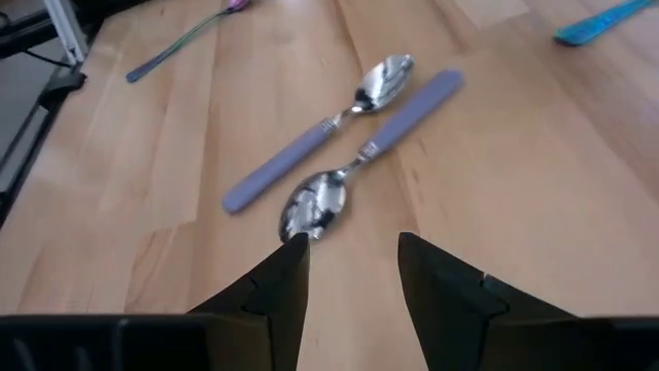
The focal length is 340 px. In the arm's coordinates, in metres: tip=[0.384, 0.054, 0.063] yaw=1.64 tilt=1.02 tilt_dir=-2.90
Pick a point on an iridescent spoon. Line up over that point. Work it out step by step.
Iridescent spoon: at (188, 37)
Where the gripper would land: (389, 309)
Gap right in the image ≈ -0.196 m
Gap up in the image ≈ 0.324 m
Image right, in the arm's axes = (cos(yaw), sin(yaw)) = (cos(1.64), sin(1.64)) = (-0.069, 0.998)
Image up, in the arm's axes = (-sin(yaw), cos(yaw)) = (-0.998, -0.069)
Move = gap right * image right + gap up * image up = -0.196 * (-0.069, 0.998) + 0.324 * (-0.998, -0.069) = (-0.310, -0.218) m
Goal = tip + move = (0.384, 0.054) + (-0.310, -0.218) = (0.074, -0.164) m
Distance to move = sqrt((-0.310)^2 + (-0.218)^2) = 0.379 m
Already lined up (within 0.02 m)? 0.379 >= 0.02, so no
